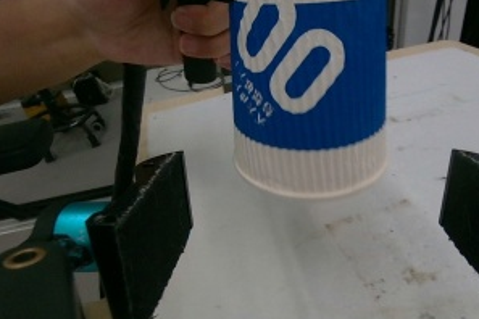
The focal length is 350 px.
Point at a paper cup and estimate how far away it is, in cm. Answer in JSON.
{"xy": [308, 42], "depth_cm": 12.1}
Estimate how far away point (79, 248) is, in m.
0.075
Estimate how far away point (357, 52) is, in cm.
12.5
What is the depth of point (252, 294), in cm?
23.6
